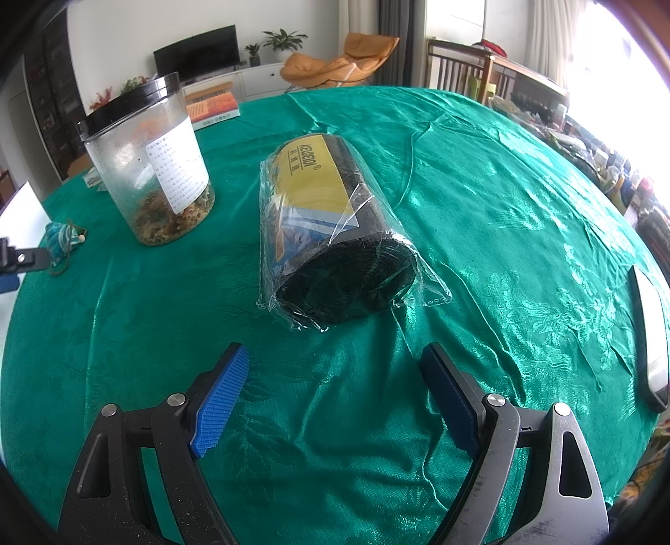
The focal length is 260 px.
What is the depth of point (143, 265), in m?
0.163
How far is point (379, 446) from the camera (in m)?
0.095
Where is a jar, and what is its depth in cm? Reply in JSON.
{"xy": [140, 142], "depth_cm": 11.5}
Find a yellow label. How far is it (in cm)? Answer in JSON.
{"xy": [308, 180], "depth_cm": 11.7}
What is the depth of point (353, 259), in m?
0.096
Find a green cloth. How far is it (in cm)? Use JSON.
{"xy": [336, 447], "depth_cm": 9.6}
